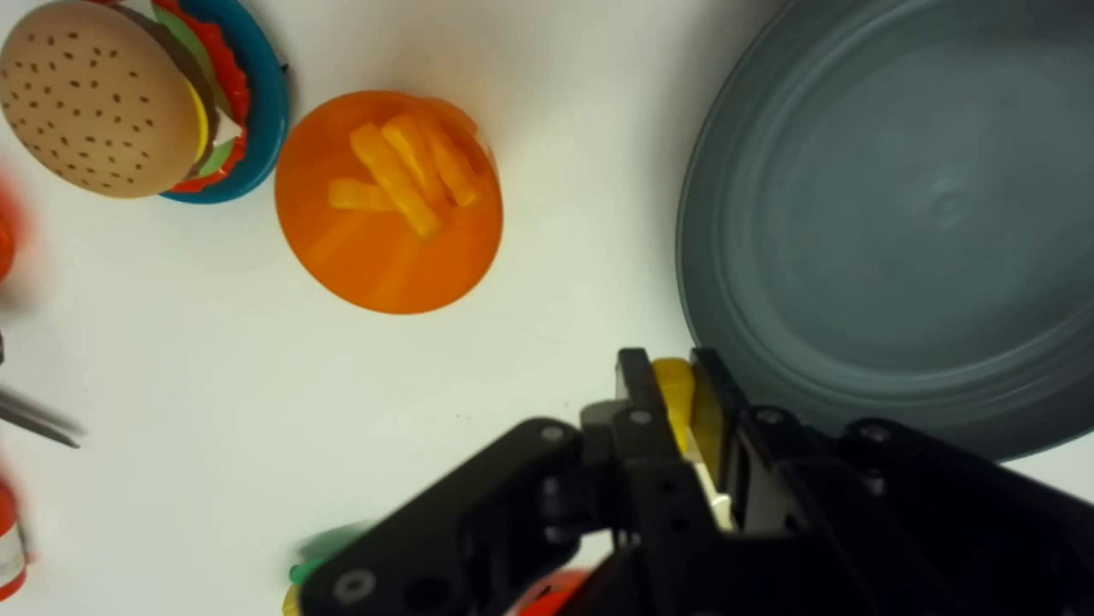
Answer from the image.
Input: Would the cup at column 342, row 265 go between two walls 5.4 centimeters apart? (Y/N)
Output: N
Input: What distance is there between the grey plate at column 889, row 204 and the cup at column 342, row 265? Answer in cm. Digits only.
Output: 24.1
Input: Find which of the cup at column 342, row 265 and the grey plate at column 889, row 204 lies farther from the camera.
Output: grey plate
